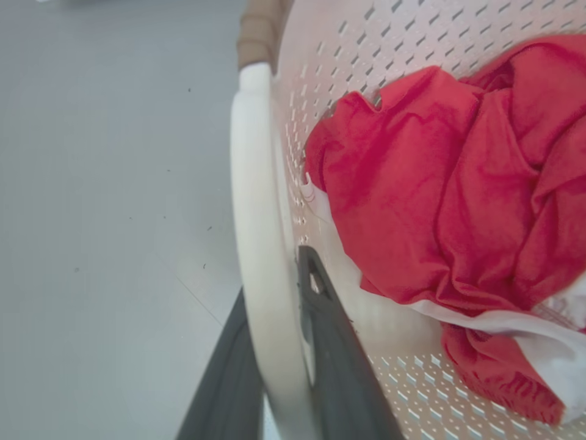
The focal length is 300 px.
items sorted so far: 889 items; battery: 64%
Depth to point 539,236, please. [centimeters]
15.5 cm
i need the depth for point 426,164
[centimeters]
18.5 cm
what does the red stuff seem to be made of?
it looks like soft fabric.
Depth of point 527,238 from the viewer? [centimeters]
16.0 cm
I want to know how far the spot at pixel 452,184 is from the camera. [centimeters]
18.0 cm
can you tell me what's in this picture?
a close view from above of a pale perforated basket holding crumpled red and white cloth, with dark gripper fingers at its rim and a plain grey surface beside it.
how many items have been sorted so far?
889 items have been sorted so far.
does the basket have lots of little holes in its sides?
yes, its sides are full of small holes.
